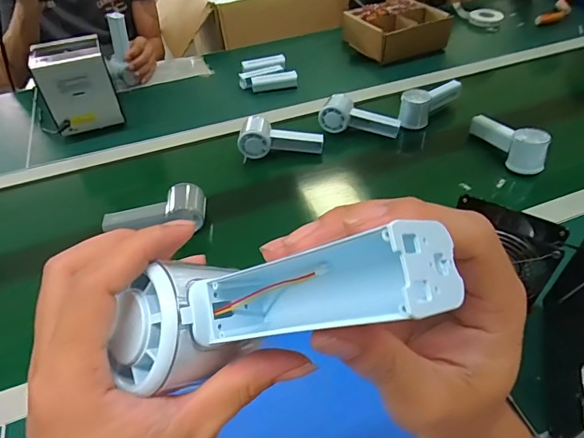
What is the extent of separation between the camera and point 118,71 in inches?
38.69

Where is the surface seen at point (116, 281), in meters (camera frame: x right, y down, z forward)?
(-0.068, 0.024, 0.165)

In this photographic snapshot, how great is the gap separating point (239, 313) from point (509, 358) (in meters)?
0.11

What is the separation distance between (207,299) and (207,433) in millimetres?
53

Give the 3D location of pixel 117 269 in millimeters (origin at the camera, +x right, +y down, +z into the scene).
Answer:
(-68, 20, 165)

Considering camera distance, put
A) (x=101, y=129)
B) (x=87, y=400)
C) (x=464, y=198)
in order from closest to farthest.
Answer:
(x=87, y=400), (x=464, y=198), (x=101, y=129)

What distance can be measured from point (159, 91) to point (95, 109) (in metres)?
0.21

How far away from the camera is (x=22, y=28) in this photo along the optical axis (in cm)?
87.6

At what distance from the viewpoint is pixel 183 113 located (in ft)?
3.04

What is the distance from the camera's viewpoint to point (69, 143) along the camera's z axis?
0.88 meters

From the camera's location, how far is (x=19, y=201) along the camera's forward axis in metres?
0.86

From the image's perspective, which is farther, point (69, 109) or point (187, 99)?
point (187, 99)

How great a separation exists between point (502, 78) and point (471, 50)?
0.12 m

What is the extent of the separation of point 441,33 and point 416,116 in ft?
1.20

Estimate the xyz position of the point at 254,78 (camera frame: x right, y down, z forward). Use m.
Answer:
(-0.085, -0.314, 0.955)

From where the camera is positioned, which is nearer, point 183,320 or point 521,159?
point 183,320

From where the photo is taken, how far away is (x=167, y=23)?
50.79 inches

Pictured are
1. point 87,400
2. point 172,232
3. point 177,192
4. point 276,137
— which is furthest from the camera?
point 276,137

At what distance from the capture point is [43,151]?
0.86 metres

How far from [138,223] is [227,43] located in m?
0.72

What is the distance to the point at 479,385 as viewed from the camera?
16.6 centimetres

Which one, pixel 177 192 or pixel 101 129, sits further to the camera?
pixel 101 129

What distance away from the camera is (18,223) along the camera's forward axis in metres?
0.89
